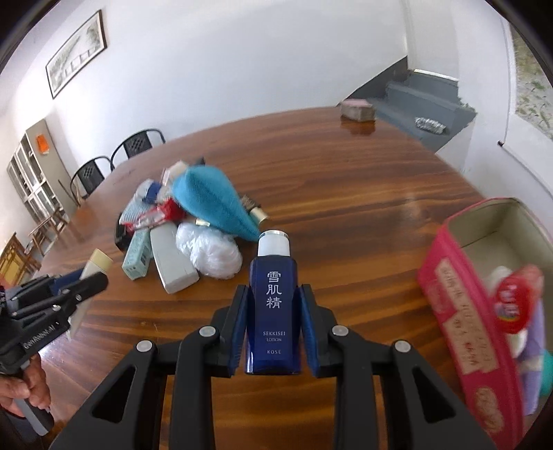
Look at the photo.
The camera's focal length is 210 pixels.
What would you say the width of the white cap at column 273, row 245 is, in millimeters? 19 mm.
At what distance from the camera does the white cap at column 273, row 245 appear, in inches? 5.1 in.
